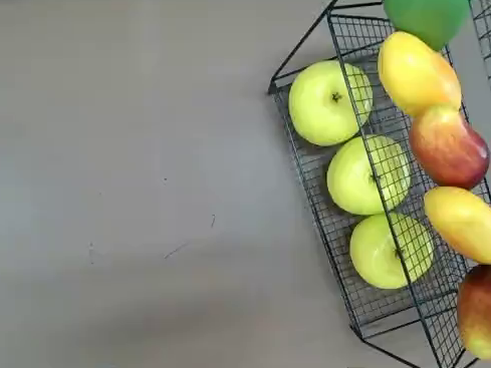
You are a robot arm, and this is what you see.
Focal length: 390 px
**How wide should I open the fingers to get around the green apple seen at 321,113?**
around 10.7 centimeters

